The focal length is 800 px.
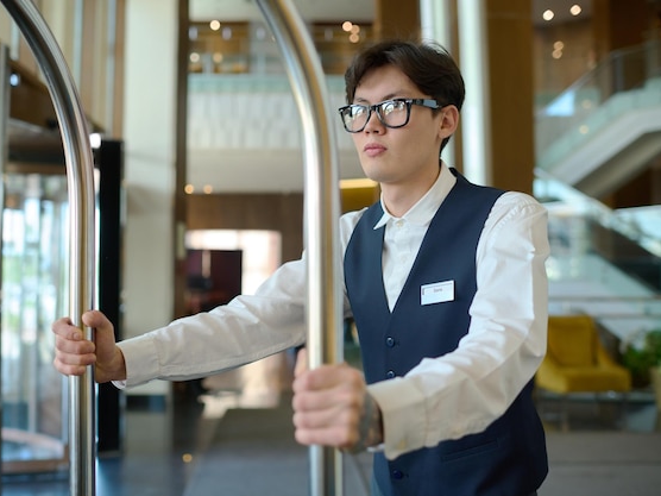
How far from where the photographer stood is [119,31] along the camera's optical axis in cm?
866

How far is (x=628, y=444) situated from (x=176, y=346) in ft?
17.5

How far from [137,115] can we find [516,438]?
7635 mm

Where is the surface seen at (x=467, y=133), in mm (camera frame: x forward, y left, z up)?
(6494, -1116, 928)

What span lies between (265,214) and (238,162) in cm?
322

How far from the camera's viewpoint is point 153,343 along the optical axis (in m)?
1.42

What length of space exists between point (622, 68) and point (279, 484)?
32.6ft

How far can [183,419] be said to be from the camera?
7360 millimetres

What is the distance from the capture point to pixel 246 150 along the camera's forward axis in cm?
1499

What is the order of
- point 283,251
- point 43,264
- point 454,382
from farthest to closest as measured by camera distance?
point 283,251 > point 43,264 > point 454,382

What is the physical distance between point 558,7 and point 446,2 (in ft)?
30.2

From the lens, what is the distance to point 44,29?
123 centimetres

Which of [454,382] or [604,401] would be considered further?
[604,401]

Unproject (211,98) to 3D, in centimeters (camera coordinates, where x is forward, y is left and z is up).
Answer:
(1435, 216, 271)

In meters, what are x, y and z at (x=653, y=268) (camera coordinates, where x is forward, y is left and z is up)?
(9.75, -3.92, -0.25)

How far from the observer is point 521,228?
1.30 meters

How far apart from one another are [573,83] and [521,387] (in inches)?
549

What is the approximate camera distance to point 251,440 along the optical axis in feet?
20.4

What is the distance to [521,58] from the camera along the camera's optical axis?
640 centimetres

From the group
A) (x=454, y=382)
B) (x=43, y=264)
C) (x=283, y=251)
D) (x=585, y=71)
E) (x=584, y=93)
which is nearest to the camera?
(x=454, y=382)

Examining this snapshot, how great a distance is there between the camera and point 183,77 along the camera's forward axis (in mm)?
8902

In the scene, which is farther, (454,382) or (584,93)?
(584,93)

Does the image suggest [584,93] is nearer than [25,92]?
No
